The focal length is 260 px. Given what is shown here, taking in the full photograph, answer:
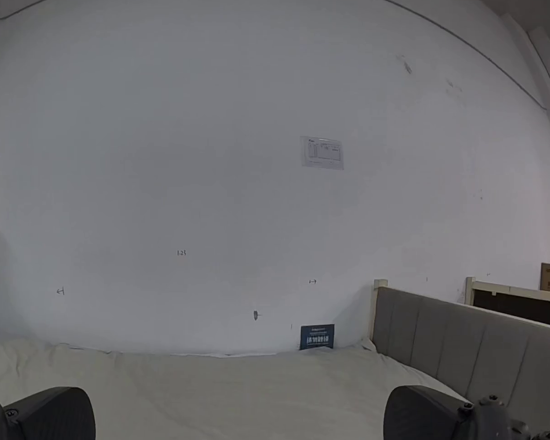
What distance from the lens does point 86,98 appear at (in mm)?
1073

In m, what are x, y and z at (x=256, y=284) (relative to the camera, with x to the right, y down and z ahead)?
(-0.084, 0.293, 1.144)

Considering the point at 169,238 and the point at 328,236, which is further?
the point at 328,236

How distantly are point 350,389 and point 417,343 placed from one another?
1.042ft

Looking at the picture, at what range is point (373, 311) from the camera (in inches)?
45.79

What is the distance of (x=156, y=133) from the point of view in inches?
44.70

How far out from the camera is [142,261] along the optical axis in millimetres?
1048

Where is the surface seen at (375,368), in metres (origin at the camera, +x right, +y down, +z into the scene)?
(0.416, 0.564, 0.859)

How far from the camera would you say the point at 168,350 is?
3.321 ft

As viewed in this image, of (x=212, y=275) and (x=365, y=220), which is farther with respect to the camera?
(x=365, y=220)

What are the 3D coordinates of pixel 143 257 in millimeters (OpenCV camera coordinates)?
(-589, 156, 1052)

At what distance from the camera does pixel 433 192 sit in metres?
1.44

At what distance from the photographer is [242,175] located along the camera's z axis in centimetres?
119.6

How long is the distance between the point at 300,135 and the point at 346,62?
66.1 cm

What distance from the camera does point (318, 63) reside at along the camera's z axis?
137.6 cm

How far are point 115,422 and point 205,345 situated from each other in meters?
0.63

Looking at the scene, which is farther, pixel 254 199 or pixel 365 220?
pixel 365 220

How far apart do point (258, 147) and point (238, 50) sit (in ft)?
2.07

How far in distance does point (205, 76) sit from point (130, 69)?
1.406 ft

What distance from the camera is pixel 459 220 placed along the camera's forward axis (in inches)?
57.85

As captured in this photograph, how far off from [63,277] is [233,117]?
116.0 cm
